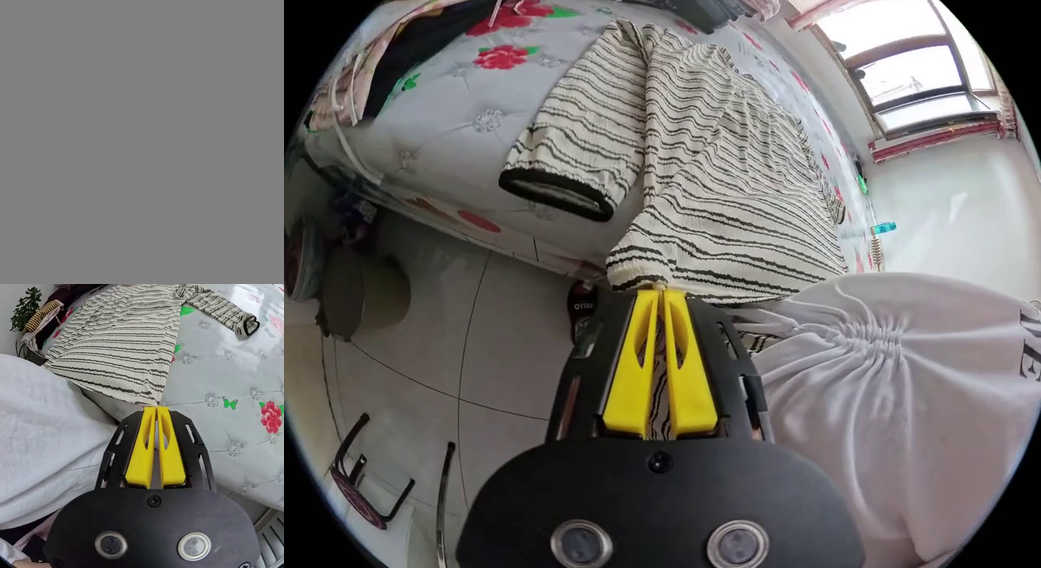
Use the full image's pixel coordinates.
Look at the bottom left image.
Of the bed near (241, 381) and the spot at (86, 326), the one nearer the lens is the bed near (241, 381).
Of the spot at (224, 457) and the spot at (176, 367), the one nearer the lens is the spot at (224, 457).
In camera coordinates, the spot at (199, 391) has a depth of 28.5 centimetres.
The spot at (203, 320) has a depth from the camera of 27.7 centimetres.
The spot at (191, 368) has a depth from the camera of 29.3 centimetres.
